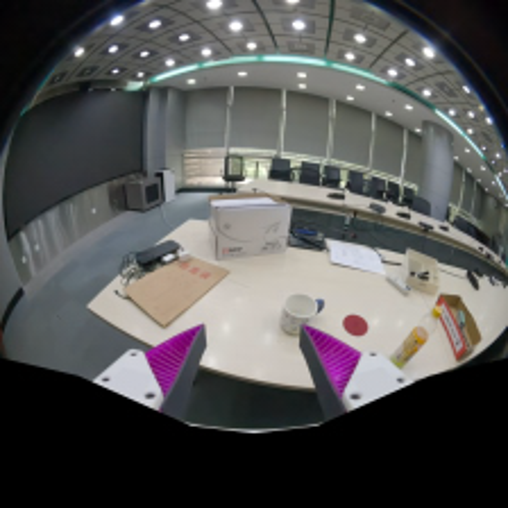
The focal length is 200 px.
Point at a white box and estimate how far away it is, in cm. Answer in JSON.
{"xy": [250, 225], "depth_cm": 77.6}
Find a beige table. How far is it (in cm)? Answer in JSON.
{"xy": [227, 291], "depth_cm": 65.7}
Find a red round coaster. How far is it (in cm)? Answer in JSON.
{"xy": [357, 325], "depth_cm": 53.0}
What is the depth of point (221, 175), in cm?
482.0
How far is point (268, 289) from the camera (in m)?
0.679
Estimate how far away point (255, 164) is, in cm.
494.8
